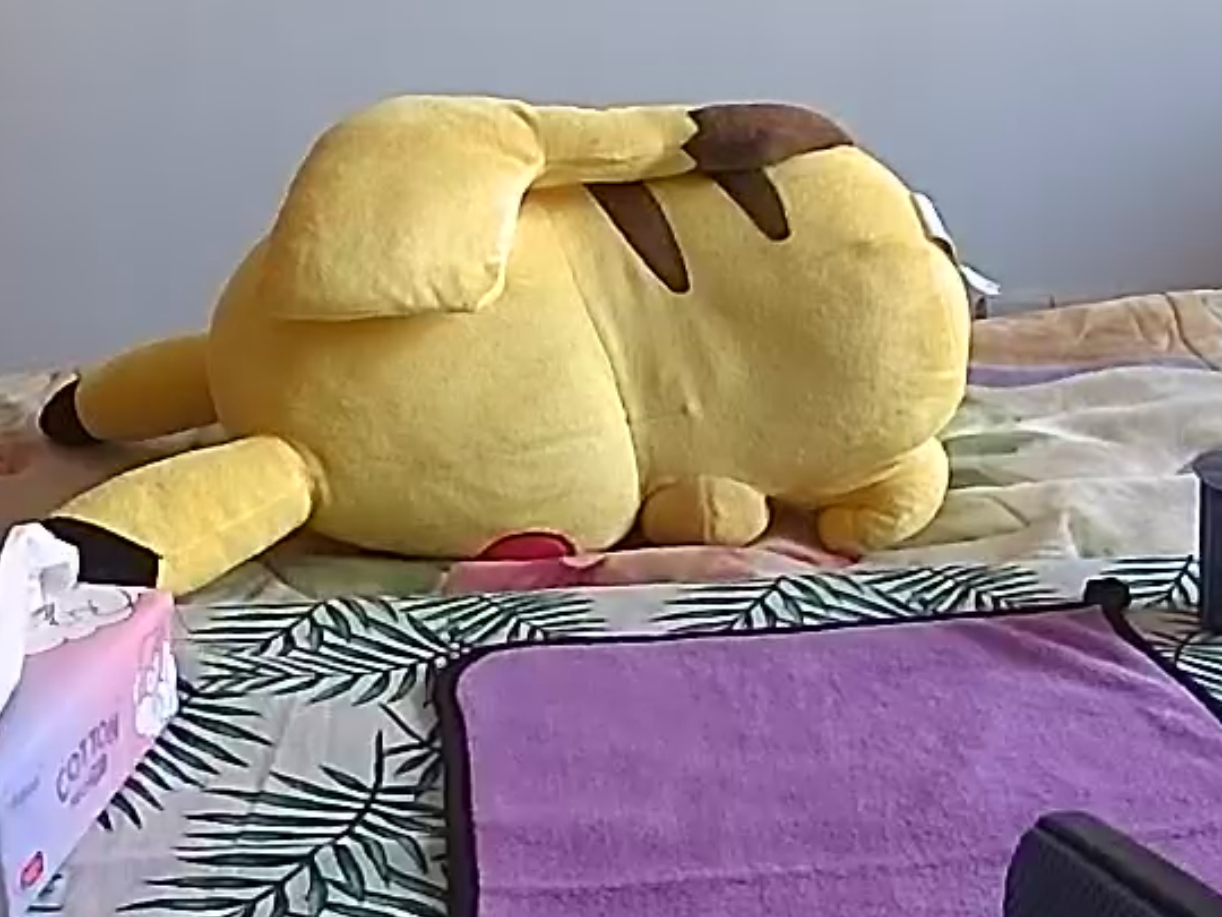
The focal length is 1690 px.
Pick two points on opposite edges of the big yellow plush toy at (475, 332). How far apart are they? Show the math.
Physical span ~ 45.7 cm
Endpoints: (130, 352), (966, 305)
Apparent span = sqrt((966 - 130)**2 + (352 - 305)**2) = 837 px
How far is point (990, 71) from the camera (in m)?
1.769
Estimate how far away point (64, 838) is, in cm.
50.1
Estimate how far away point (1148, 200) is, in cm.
181.2
